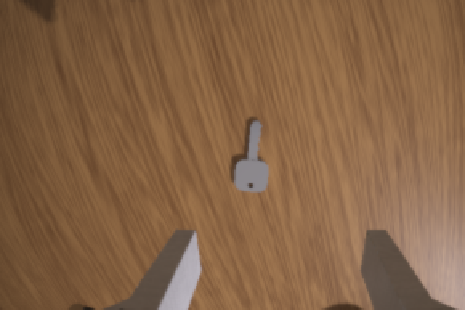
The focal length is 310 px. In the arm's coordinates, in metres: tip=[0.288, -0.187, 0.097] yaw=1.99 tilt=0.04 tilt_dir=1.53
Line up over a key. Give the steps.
Key: pixel (252, 166)
Spot straight below the gripper: (275, 162)
Error right in the image ≈ -0.016 m
Error up in the image ≈ -0.002 m
Image right, in the arm's axes = (cos(yaw), sin(yaw)) = (cos(1.99), sin(1.99)) = (-0.407, 0.913)
Image up, in the arm's axes = (-sin(yaw), cos(yaw)) = (-0.913, -0.407)
Move = error right · image right + error up · image up = -0.016 · (-0.407, 0.913) + (-0.002) · (-0.913, -0.407) = (0.008, -0.014) m
Goal = tip + move = (0.288, -0.187) + (0.008, -0.014) = (0.296, -0.201) m
Length of the move = √(0.008² + (-0.014)²) = 0.016 m
Already lined up (within 0.02 m)? 0.016 < 0.02, so yes
